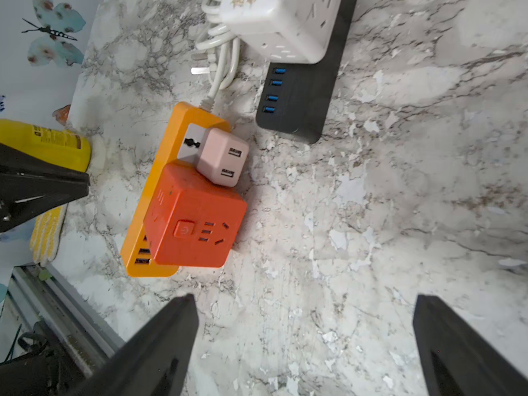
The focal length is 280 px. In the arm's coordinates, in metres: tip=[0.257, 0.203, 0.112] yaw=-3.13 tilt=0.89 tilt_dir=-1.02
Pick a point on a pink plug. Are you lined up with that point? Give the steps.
Pink plug: at (225, 150)
Spot straight below the gripper: (385, 279)
Offset right in the picture ≈ -0.117 m
Offset up in the picture ≈ 0.090 m
Picture right, in the arm's axes = (cos(yaw), sin(yaw)) = (cos(-3.13), sin(-3.13)) = (-1.000, -0.012)
Picture up, in the arm's axes = (-sin(yaw), cos(yaw)) = (0.012, -1.000)
Move = offset right × picture right + offset up × picture up = -0.117 × (-1.000, -0.012) + 0.090 × (0.012, -1.000) = (0.118, -0.089) m
Target = tip + move = (0.257, 0.203) + (0.118, -0.089) = (0.375, 0.114) m
Distance to move = √(0.118² + (-0.089)²) = 0.148 m
Lined up (within 0.02 m)? 0.148 ≥ 0.02, so no
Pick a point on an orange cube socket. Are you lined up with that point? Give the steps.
Orange cube socket: at (195, 215)
Spot straight below the gripper: (385, 279)
Offset right in the picture ≈ -0.128 m
Offset up in the picture ≈ 0.039 m
Picture right, in the arm's axes = (cos(yaw), sin(yaw)) = (cos(-3.13), sin(-3.13)) = (-1.000, -0.012)
Picture up, in the arm's axes = (-sin(yaw), cos(yaw)) = (0.012, -1.000)
Move = offset right × picture right + offset up × picture up = -0.128 × (-1.000, -0.012) + 0.039 × (0.012, -1.000) = (0.128, -0.037) m
Target = tip + move = (0.257, 0.203) + (0.128, -0.037) = (0.385, 0.166) m
Distance to move = √(0.128² + (-0.037)²) = 0.133 m
Lined up (within 0.02 m)? 0.133 ≥ 0.02, so no
